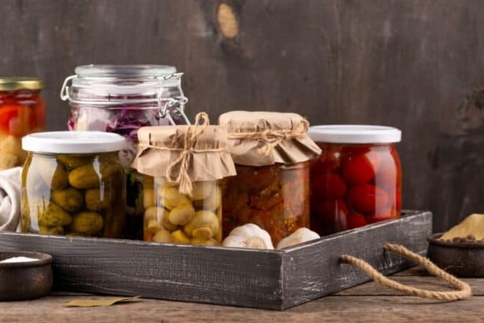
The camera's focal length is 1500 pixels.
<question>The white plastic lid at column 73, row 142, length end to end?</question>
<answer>9.3 cm</answer>
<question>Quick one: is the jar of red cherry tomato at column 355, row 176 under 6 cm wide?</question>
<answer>no</answer>
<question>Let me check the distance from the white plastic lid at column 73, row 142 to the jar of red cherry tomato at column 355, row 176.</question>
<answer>28.4 cm</answer>
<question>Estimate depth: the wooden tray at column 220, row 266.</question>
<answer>130.7 cm</answer>
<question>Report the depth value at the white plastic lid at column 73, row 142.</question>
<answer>136.2 cm</answer>
